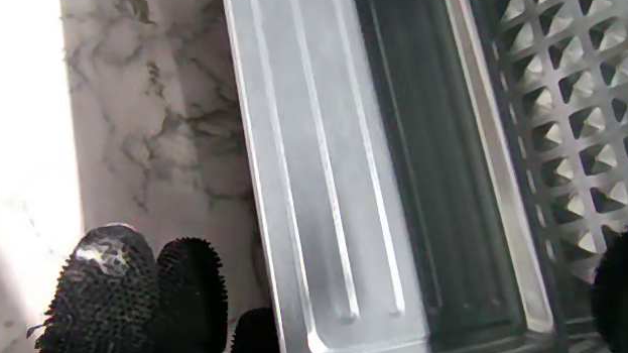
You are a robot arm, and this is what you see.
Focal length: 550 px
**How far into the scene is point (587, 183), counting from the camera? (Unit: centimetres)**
31.3 centimetres.

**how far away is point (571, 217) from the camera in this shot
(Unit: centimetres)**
31.5 centimetres.

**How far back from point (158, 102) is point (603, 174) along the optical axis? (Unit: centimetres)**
10.3 centimetres.

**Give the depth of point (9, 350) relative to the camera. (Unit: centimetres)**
13.6 centimetres.

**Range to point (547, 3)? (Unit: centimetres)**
33.5 centimetres.

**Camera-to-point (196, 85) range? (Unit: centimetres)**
22.6 centimetres.

